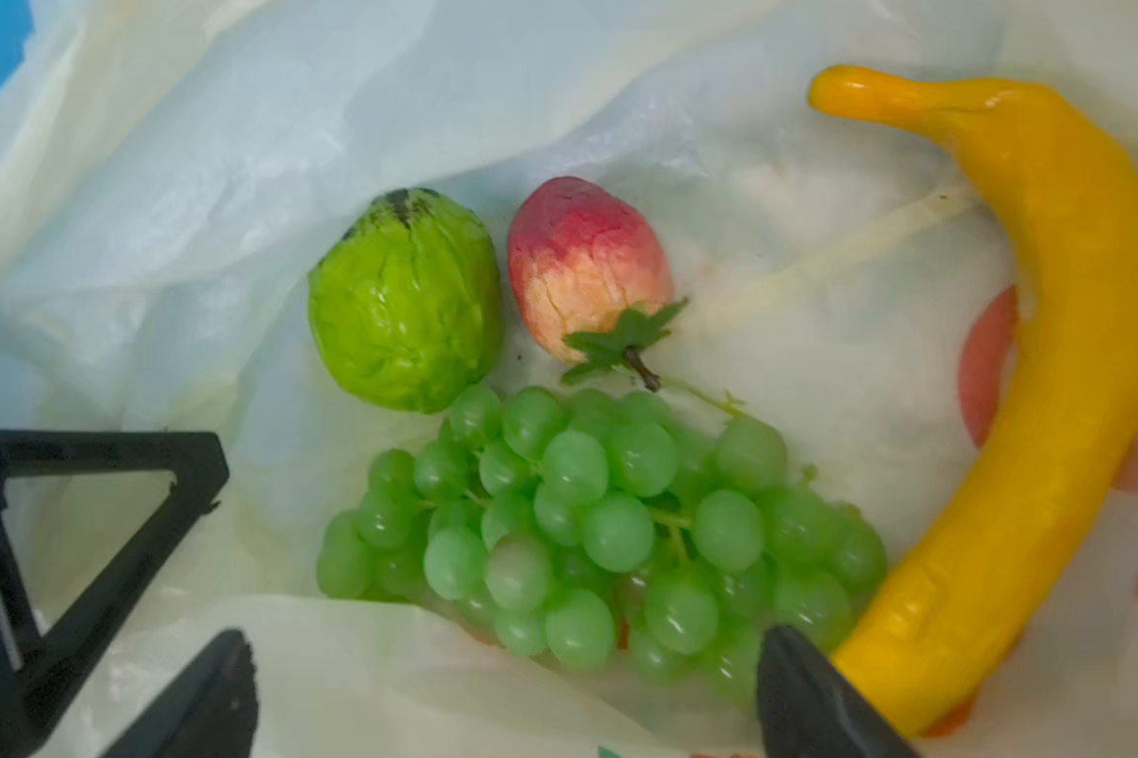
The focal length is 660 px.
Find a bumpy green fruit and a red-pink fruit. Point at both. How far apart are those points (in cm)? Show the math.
Bumpy green fruit: pixel (401, 301), depth ~ 21.0 cm
Red-pink fruit: pixel (585, 266), depth ~ 20.0 cm
Offset in the image plane ~ 5.8 cm
Depth offset = 21.0 - 20.0 = 1.0 cm
Straight-line distance = sqrt(offset in the image plane**2 + depth offset**2) = sqrt(5.8**2 + 1.0**2) = 5.9 cm
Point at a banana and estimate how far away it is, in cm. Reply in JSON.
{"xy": [1038, 378], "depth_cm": 16.3}
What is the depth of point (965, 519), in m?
0.160
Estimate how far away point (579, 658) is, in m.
0.173
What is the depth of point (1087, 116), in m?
0.190
